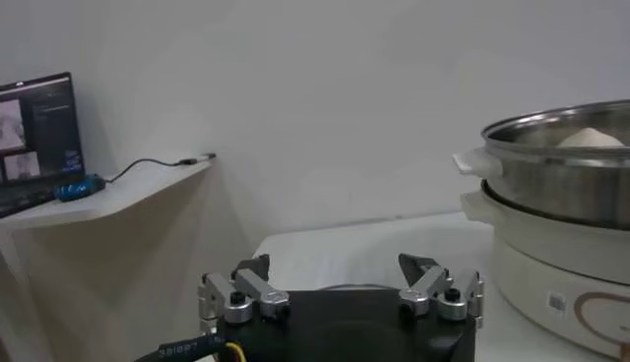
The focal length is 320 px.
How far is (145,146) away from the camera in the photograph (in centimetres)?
76.7

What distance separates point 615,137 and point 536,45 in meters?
0.26

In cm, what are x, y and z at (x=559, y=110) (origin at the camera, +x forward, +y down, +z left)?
(47.4, -10.9, -35.8)

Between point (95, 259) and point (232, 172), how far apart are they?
479 mm

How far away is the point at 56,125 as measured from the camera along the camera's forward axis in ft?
2.39

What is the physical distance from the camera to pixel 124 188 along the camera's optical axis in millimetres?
561

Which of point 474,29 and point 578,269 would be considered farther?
point 474,29

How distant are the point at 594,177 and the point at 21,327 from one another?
1.34 meters

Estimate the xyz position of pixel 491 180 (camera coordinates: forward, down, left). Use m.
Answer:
(0.384, -0.004, -0.207)

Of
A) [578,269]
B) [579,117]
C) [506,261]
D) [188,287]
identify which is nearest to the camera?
[578,269]

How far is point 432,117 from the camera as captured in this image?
2.230 ft

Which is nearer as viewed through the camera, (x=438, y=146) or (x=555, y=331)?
(x=555, y=331)

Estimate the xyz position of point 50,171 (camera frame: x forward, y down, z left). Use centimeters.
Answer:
(73.2, -2.8, 61.3)

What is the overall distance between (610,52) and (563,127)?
29.4cm

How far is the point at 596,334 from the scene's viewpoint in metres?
0.31

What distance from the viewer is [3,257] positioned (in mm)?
885

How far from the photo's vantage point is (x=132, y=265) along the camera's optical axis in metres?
0.86

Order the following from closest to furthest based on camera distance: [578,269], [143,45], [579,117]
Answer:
[578,269] → [579,117] → [143,45]

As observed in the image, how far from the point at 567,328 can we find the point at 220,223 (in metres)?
0.69

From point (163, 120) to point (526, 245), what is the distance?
737mm

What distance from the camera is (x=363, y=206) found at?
2.459 feet

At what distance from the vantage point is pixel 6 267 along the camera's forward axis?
2.937ft

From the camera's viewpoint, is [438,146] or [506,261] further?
[438,146]
